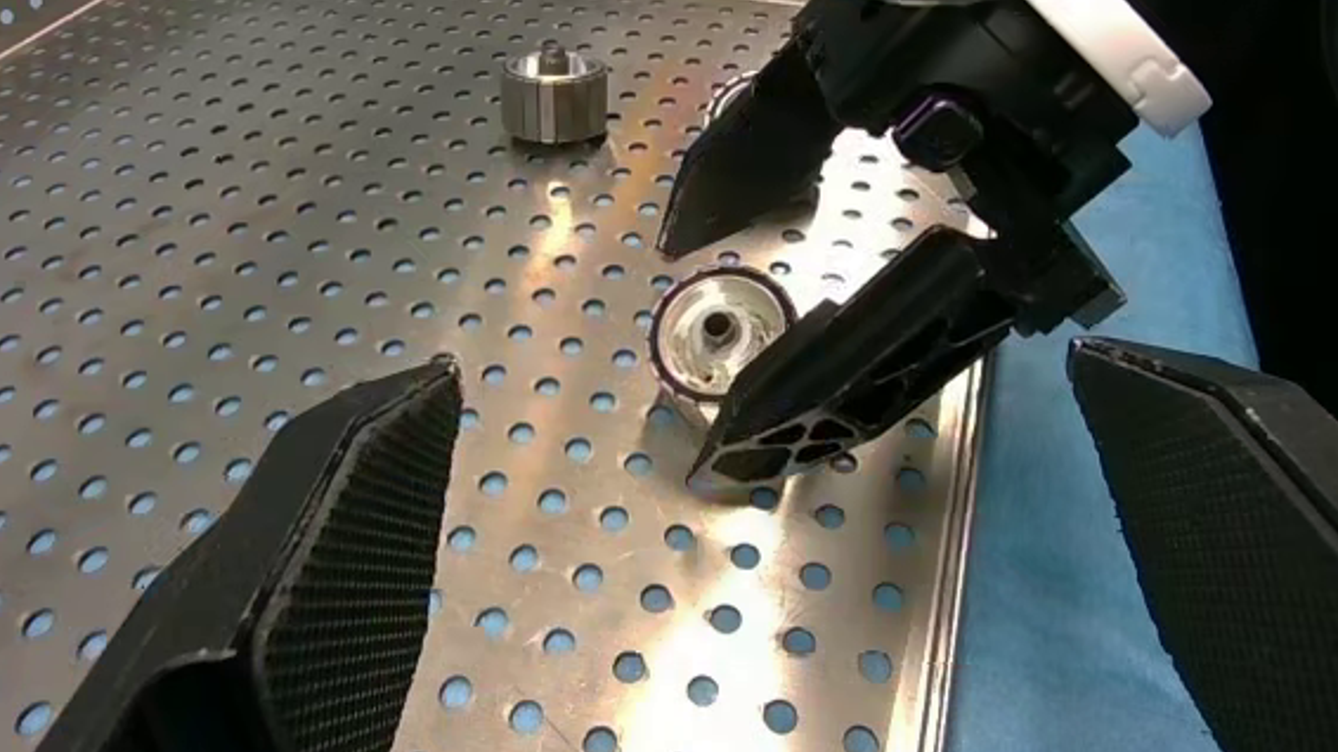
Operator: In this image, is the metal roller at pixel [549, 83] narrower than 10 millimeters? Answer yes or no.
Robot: No.
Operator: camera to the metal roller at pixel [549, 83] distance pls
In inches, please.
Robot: 11.3
